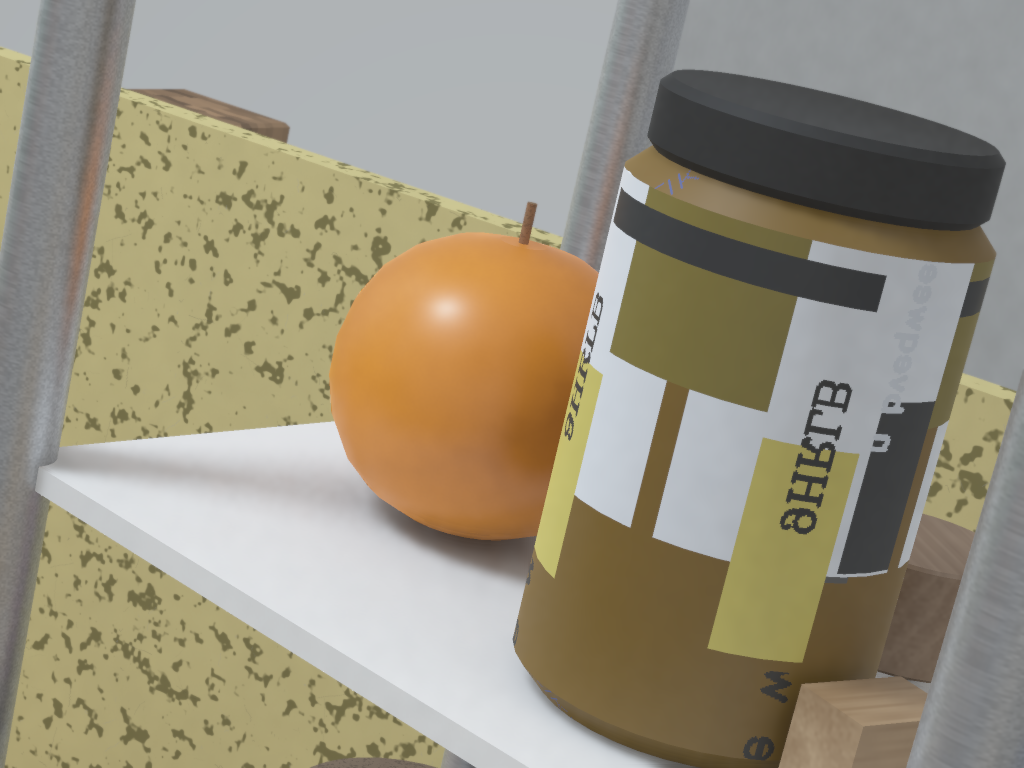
Is the surface at (893, 91) located more distant from the camera compared to the jar at (754, 412)? Answer in JSON. -> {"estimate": true}
Which is closer to where the photo was taken from, the surface at (36, 325) or the surface at (946, 238)? Answer in JSON. -> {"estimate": "surface at (946, 238)"}
Range to the surface at (392, 341) (cm)? Round it. Answer in JSON. -> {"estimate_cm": 50}
How far does the camera sit from the surface at (327, 434) (cm)? Round it. Answer in JSON. -> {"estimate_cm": 59}
